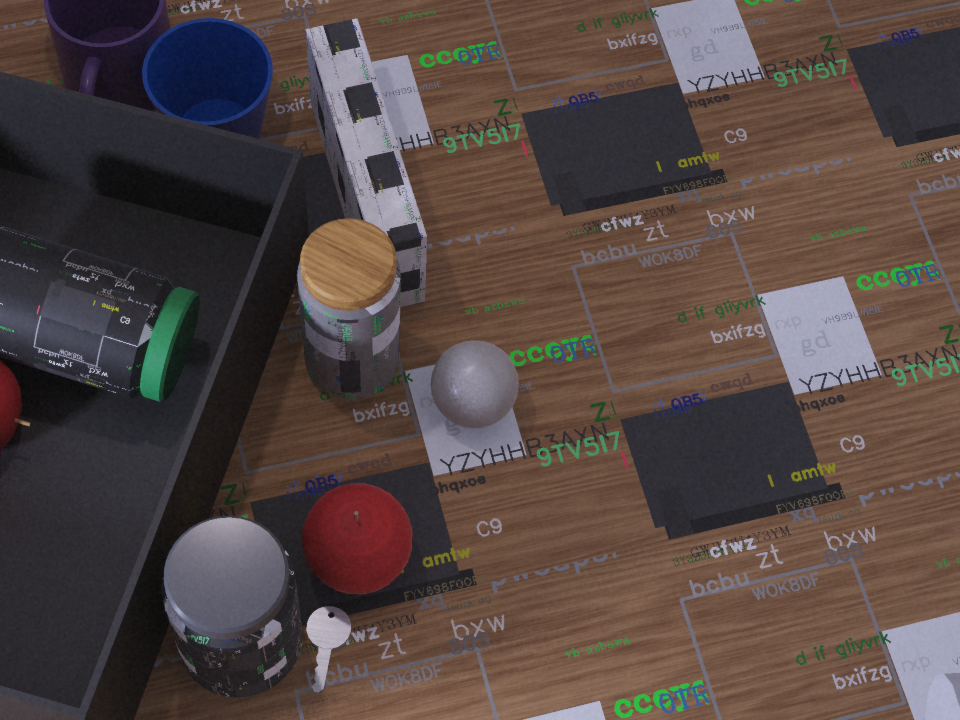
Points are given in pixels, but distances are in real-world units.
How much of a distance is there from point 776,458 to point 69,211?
50.5 cm

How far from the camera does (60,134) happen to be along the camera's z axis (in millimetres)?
1268

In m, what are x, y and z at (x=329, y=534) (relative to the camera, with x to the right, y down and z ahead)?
(-0.090, 0.105, 1.161)

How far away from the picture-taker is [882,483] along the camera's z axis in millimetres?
1255

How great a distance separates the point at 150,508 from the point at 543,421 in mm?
259

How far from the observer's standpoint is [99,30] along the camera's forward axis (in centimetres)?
138.5

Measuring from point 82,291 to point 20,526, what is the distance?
6.16 inches

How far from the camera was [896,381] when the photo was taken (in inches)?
50.76

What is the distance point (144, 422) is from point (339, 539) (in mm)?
175

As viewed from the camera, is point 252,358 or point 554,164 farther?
point 554,164

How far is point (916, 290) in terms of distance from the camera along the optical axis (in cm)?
132.2

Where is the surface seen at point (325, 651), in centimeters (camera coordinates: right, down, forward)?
(-9.5, 17.9, 118.6)

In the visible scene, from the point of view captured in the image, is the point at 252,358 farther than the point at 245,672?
Yes

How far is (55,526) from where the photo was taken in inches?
47.85

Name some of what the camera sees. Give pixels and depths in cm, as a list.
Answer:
- jar (350, 308): 115.5 cm
- ball (474, 384): 121.5 cm

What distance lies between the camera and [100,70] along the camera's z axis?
4.278ft

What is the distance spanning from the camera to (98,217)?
131.7cm

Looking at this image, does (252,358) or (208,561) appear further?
(252,358)
